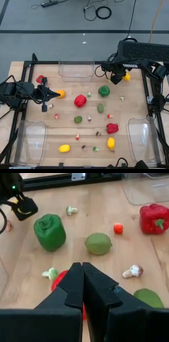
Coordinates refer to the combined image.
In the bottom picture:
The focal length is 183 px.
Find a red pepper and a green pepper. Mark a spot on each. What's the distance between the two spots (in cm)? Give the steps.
Red pepper: pixel (154, 218), depth ~ 42.1 cm
Green pepper: pixel (50, 231), depth ~ 42.0 cm
Gap in the image plane ~ 24.3 cm
Depth gap = 42.1 - 42.0 = 0.1 cm
Straight-line distance = sqrt(gap in the image plane**2 + depth gap**2) = sqrt(24.3**2 + 0.1**2) = 24.3 cm
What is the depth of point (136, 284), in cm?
36.3
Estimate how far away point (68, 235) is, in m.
0.50
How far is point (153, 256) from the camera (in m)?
0.40
